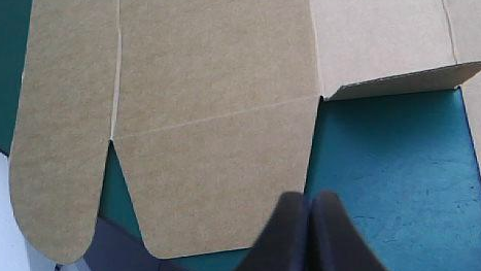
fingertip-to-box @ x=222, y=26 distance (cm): 32.2
